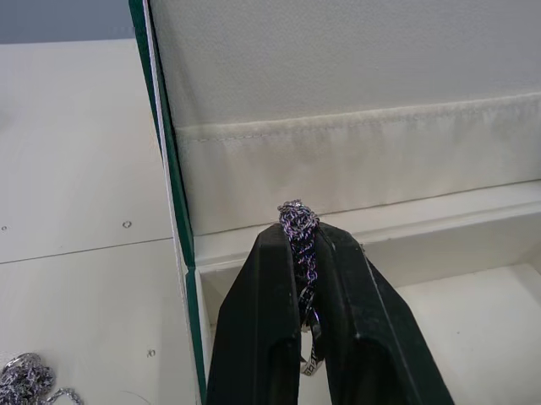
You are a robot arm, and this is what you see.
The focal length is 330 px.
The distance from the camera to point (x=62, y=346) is 19.0 cm.
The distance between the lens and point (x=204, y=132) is 13.7 cm.
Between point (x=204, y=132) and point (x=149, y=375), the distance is 13.6 cm.
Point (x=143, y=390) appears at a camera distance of 17.5 cm.
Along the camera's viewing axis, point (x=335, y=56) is 13.4 cm out.
